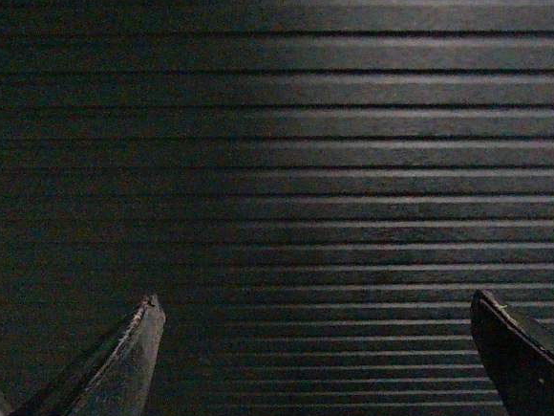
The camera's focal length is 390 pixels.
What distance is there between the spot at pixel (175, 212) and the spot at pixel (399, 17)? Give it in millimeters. 208 mm
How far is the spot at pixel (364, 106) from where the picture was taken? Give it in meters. 0.268 m
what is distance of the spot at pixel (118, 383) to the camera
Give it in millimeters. 71 mm
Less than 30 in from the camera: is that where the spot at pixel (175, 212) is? yep
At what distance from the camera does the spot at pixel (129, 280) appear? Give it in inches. 13.1 in
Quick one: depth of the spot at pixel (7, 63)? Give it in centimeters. 25.1 cm
